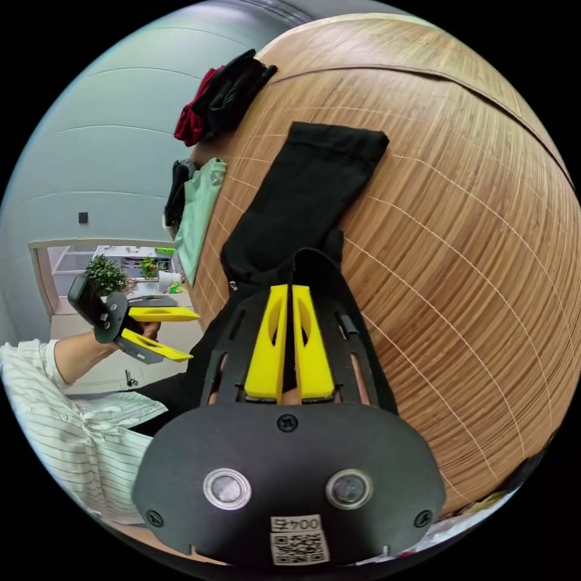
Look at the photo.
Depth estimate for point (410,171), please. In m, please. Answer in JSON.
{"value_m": 0.137}
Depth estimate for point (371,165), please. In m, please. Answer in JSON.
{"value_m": 0.167}
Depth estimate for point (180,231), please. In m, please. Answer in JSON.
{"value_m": 0.631}
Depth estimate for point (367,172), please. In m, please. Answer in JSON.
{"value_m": 0.172}
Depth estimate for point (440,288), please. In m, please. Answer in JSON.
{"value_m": 0.134}
